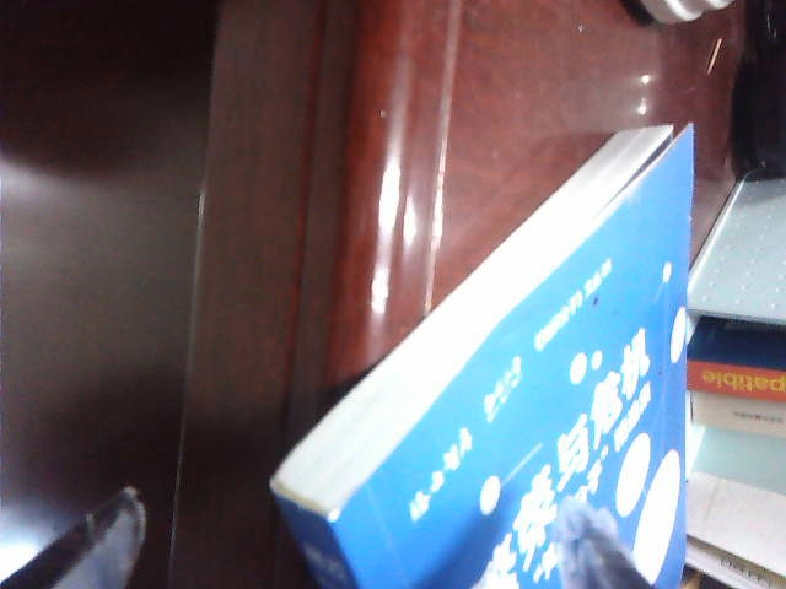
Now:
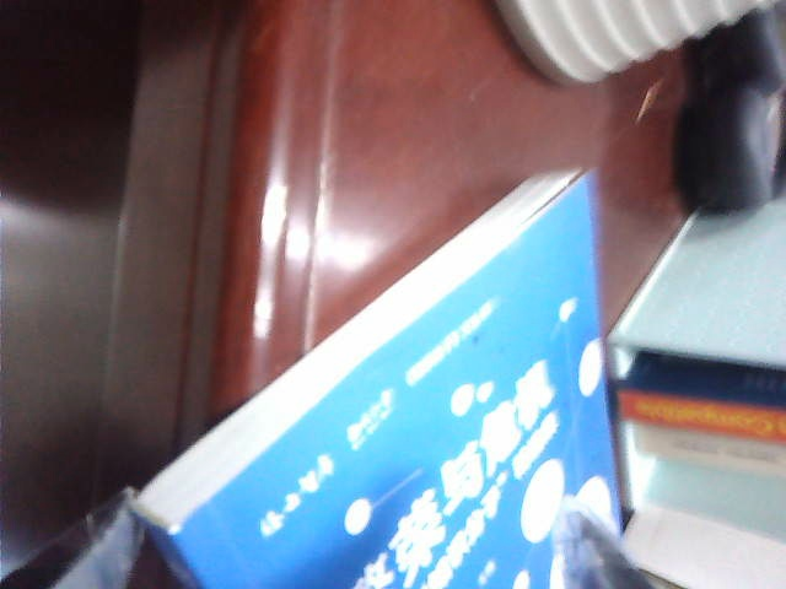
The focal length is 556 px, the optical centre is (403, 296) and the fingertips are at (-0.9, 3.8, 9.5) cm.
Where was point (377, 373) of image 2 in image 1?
[511, 336]
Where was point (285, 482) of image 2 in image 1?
[432, 459]
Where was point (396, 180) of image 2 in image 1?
[510, 121]
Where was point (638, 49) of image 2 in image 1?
out of view
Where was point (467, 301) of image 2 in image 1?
[589, 260]
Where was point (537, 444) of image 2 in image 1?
[634, 416]
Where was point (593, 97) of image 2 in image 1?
[675, 43]
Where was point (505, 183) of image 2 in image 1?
[601, 131]
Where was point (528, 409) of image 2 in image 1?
[630, 378]
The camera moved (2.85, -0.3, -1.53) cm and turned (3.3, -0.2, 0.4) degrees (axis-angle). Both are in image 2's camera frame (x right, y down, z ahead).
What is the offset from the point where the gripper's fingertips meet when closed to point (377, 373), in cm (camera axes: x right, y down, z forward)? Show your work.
Match in image 1: (511, 336)
Lens distortion: small
Corrected for the turn = (511, 336) rotated by (-3.3, 0.2, -0.4) degrees = (514, 368)
Parallax in x = 514 - 377 = 137 px
Pixels from centre = 514 - 403 = 111 px
Depth = (focal length * move right - pixels from centre * move ahead) / parallax = (556 * 2.85 - 111 * (-1.53)) / 137 = (1584.6 - (-169.83)) / 137 = 1754.43 / 137 = 12.8 cm
Right of the camera = (x - centre x) * depth / focal length = (377 - 403) * 12.8 / 556 = -0.6 cm
Down from the camera = (y - centre y) * depth / focal length = (373 - 296) * 12.8 / 556 = 1.8 cm
From the fingertips = (right, down, depth) - fingertips = (-0.6, 1.8, 12.8) - (-0.9, 3.8, 9.5) = (0.3, -2.0, 3.3) cm
Between the fingers? no
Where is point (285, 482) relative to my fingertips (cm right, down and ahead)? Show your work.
Match in image 1: (432, 459)
Lens distortion: small
Corrected for the turn = (432, 459) rotated by (-3.3, 0.2, -0.4) degrees = (436, 494)
Parallax in x = 436 - 285 = 151 px
Pixels from centre = 436 - 403 = 33 px
Depth = (focal length * move right - pixels from centre * move ahead) / parallax = (556 * 2.85 - 33 * (-1.53)) / 151 = (1584.6 - (-50.49)) / 151 = 1635.09 / 151 = 10.8 cm
Right of the camera = (x - centre x) * depth / focal length = (285 - 403) * 10.8 / 556 = -2.3 cm
Down from the camera = (y - centre y) * depth / focal length = (482 - 296) * 10.8 / 556 = 3.6 cm
From the fingertips = (right, down, depth) - fingertips = (-2.3, 3.6, 10.8) - (-0.9, 3.8, 9.5) = (-1.4, -0.2, 1.3) cm
Between the fingers? maybe
